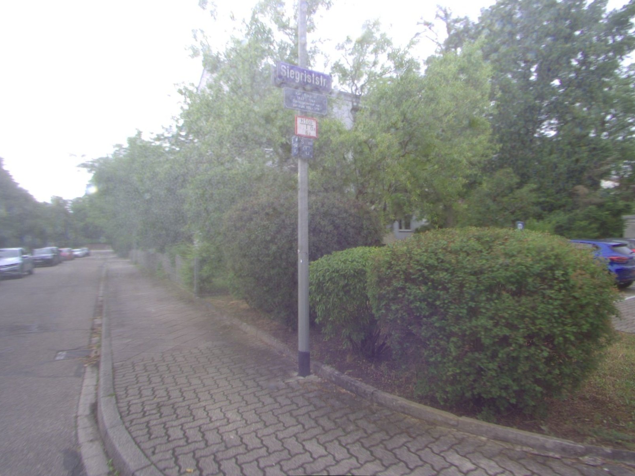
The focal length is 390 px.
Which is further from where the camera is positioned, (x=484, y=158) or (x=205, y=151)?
(x=484, y=158)

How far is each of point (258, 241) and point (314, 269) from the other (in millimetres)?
950

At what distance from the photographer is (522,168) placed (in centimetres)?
2523

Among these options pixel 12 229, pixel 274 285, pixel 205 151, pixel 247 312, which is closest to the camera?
pixel 274 285

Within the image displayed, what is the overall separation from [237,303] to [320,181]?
152 inches

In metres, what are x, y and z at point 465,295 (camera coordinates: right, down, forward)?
(1.09, 0.41, 2.83)

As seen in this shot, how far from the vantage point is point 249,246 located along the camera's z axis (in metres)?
5.15

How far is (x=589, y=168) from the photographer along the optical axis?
1980 centimetres

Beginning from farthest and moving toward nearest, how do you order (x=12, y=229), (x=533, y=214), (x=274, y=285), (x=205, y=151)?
(x=12, y=229), (x=533, y=214), (x=205, y=151), (x=274, y=285)

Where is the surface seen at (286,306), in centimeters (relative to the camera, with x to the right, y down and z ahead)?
(-46, 97, 577)

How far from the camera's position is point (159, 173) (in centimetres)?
1648

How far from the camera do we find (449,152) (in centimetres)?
703

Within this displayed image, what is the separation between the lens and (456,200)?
25.8 ft

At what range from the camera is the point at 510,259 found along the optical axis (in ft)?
9.16

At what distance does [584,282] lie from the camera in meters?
2.53

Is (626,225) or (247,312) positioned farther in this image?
(626,225)

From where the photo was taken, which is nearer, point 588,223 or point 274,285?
point 274,285

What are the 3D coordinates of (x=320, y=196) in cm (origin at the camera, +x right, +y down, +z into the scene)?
(5, -61, 603)

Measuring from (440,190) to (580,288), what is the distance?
569cm

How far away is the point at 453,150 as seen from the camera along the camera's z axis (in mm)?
7546

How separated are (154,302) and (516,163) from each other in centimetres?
2532

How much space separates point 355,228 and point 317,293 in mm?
1279

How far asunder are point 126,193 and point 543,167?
2461 centimetres
